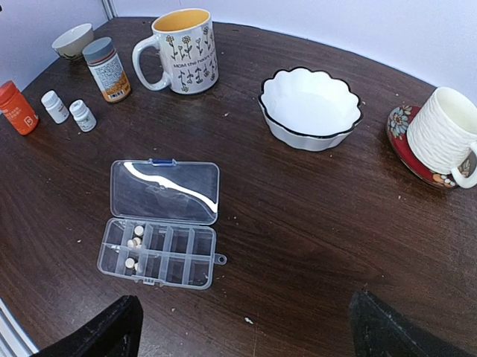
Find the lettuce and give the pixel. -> I can't see the lettuce here.
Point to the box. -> (166, 192)
